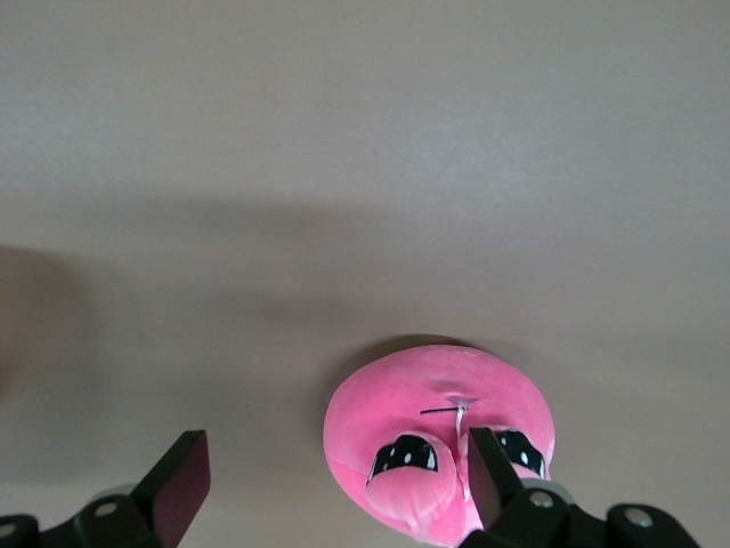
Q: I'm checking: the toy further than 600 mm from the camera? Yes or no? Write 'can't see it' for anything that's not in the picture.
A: no
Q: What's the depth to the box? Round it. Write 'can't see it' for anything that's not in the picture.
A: can't see it
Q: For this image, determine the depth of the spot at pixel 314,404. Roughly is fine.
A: about 443 mm
